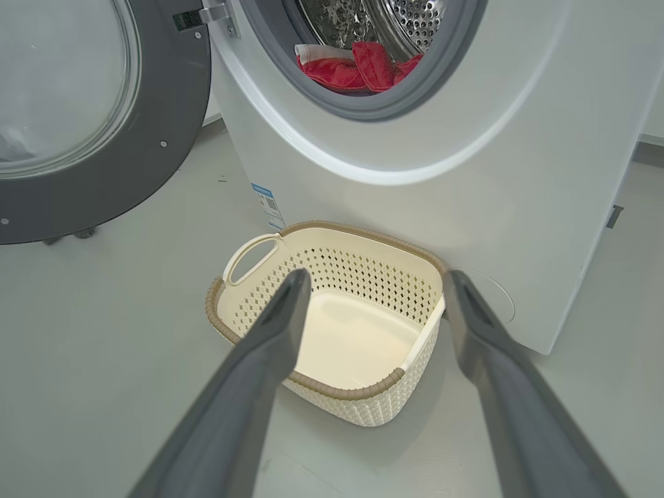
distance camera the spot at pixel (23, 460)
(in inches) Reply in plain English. The z-distance from the camera to the spot at pixel (23, 460) is 17.6 in.
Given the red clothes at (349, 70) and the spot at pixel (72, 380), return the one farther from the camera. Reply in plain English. Depth comparison of the red clothes at (349, 70) and the spot at pixel (72, 380): the farther is the spot at pixel (72, 380).
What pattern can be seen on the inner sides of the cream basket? The inner sides have rows of small holes.
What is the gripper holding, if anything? nothing
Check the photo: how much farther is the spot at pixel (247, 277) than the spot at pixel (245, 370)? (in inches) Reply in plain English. Measured from the camera, the spot at pixel (247, 277) sits behind the spot at pixel (245, 370) by 15.8 in.
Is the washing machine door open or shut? open
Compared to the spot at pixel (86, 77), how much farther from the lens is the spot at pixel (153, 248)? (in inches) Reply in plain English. Subtracting the depth of the spot at pixel (86, 77) from that of the spot at pixel (153, 248) gives 16.1 in.
